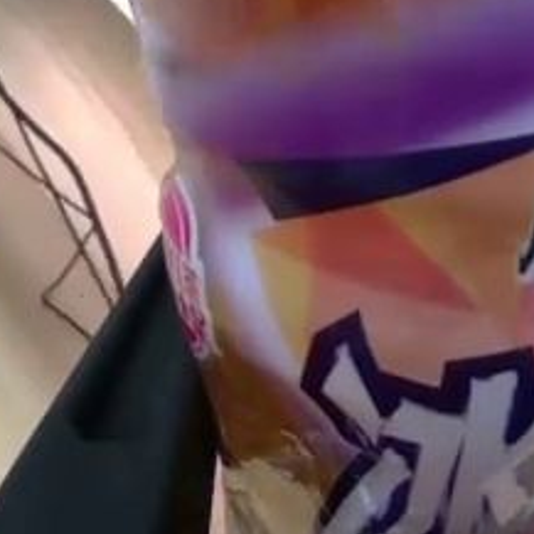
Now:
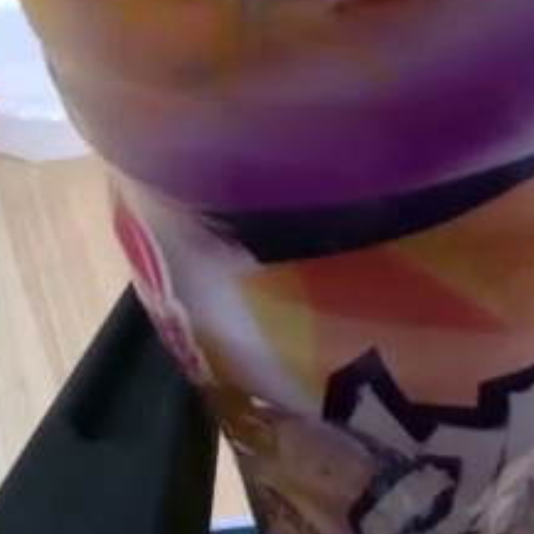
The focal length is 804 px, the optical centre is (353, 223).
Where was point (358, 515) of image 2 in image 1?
on the gripper
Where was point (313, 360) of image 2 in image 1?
moved
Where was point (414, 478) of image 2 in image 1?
moved
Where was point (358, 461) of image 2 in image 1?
on the gripper
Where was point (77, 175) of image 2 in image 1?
out of view
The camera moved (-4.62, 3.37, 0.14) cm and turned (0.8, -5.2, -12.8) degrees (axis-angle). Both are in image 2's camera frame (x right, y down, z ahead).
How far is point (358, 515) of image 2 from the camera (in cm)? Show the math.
In image 1: it moves with the camera, so can't triangulate
Depth ≈ 7.9 cm
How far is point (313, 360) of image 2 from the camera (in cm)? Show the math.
In image 1: it moved, so can't triangulate
Depth ≈ 6.8 cm
